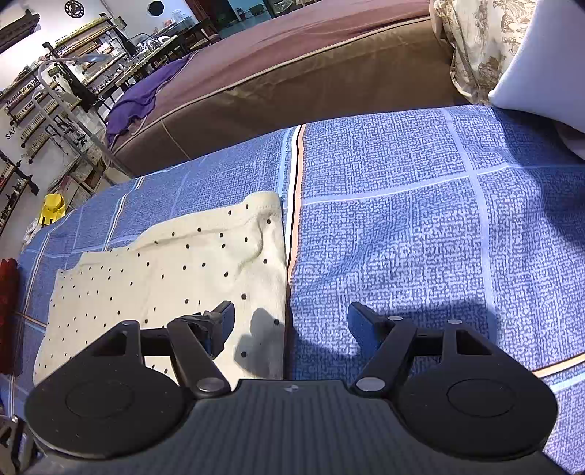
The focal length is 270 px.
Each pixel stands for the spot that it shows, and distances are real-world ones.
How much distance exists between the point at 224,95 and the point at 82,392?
724mm

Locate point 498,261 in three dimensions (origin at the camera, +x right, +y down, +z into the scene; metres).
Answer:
(0.139, 0.015, 0.146)

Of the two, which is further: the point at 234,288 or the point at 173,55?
the point at 173,55

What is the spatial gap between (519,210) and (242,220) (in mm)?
226

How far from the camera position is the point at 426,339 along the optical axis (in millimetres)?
80

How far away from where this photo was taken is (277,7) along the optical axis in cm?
306.3

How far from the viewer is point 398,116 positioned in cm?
23.2

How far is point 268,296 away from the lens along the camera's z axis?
0.621 feet

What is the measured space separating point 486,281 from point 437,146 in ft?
0.389

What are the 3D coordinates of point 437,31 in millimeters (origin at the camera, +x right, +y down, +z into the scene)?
(359, -517, 457)

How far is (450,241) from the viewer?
0.543ft

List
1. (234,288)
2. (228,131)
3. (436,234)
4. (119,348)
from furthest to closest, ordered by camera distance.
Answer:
(228,131) > (234,288) > (436,234) > (119,348)

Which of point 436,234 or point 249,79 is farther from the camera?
point 249,79

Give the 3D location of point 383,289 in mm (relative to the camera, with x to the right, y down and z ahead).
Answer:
(61, 34, 177)

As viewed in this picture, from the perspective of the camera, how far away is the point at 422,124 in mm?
216

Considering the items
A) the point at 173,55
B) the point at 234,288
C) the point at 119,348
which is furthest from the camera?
the point at 173,55

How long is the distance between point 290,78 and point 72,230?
61.7 cm

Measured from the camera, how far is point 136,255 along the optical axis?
0.299 metres

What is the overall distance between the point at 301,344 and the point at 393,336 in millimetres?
113

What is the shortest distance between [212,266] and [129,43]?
16.829ft

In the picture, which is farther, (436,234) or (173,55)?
(173,55)

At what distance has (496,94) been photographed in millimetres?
177

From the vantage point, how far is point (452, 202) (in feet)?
0.566
